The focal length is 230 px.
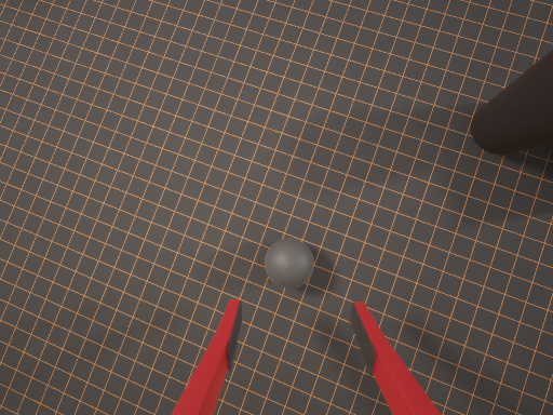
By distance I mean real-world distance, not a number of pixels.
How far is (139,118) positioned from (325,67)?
0.19 metres

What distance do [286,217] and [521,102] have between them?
18.2 cm

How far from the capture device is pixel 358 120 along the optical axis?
8.37 inches

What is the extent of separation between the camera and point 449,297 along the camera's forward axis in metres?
0.20

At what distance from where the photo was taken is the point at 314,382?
7.80 inches

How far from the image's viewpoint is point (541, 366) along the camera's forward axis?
0.19 m

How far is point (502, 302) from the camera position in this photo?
19.3cm

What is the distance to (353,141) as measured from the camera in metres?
0.21

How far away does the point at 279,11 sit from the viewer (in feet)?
0.74

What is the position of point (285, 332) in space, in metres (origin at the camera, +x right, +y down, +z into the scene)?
(0.008, 0.109, 0.203)

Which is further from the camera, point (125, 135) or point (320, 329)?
point (125, 135)

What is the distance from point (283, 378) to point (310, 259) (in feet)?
0.37

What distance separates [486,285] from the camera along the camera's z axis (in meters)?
0.20

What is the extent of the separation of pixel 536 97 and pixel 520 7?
5.73 inches

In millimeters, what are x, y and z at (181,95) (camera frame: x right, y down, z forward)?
(-92, -109, 226)

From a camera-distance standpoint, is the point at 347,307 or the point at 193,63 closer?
the point at 347,307
